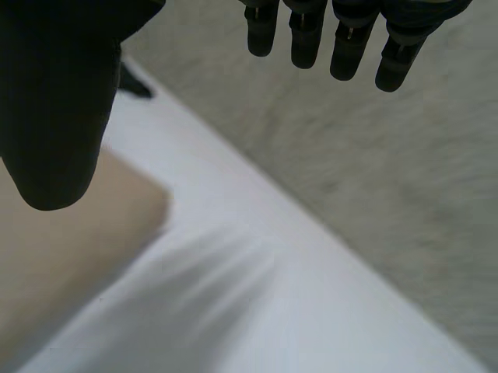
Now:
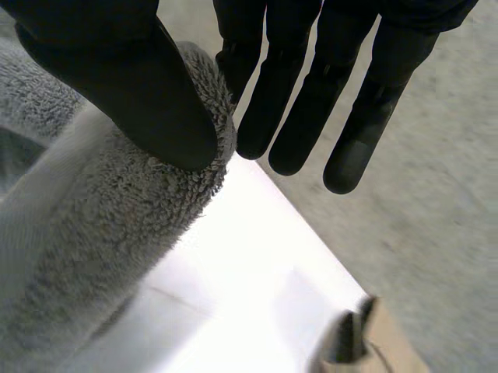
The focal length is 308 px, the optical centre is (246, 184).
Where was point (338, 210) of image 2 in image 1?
[362, 209]
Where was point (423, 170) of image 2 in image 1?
[459, 144]
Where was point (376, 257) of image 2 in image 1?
[417, 259]
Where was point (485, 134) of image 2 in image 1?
out of view
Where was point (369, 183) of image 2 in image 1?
[394, 171]
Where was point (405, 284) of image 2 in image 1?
[460, 286]
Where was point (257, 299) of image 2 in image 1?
[275, 358]
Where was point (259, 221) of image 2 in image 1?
[267, 241]
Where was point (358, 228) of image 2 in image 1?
[389, 226]
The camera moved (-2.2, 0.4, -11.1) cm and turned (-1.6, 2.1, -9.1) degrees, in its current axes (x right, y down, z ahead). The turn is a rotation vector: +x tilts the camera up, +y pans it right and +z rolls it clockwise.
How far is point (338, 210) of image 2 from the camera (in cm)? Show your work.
In image 1: (362, 209)
Lens distortion: small
Corrected for the turn = (362, 209) rotated by (1.6, -2.1, 9.1) degrees = (344, 217)
Disparity in y = 217 - 210 = 7 px, too small to triangulate
Depth by eye ≈ 72.0 cm
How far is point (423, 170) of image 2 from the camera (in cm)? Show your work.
In image 1: (459, 144)
Lens distortion: small
Corrected for the turn = (459, 144) rotated by (1.6, -2.1, 9.1) degrees = (447, 169)
Disparity in x = 447 - 423 = 24 px
Pixels from centre = 447 - 246 = 201 px
Depth = (focal length × move right - pixels from centre × move ahead) / disparity = (308 × (-2.2) - 201 × (-11.1)) / 24 = (-677.6 - (-2231.1)) / 24 = 1553.5 / 24 = 64.7 cm
